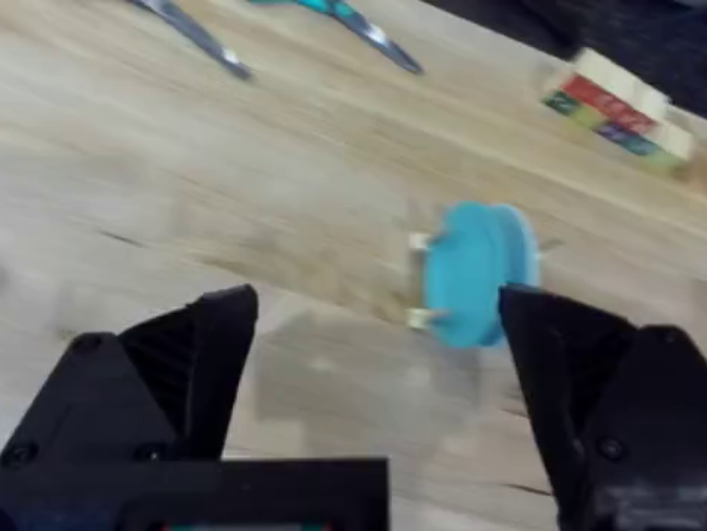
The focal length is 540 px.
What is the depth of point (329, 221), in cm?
47.6
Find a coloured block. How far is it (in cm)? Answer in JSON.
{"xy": [620, 102], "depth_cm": 49.6}
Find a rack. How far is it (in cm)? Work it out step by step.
Position in the image: (469, 278)
Opposite edges: (473, 347), (476, 203)
Size in pixels = √((476 - 473)² + (347 - 203)²) = 144 px
True size ≈ 10.8 cm
Distance from the camera = focal length · true size / size in pixels = 540 · 10.8 / 144 = 40.5 cm
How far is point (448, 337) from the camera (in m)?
0.426
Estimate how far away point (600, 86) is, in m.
0.490
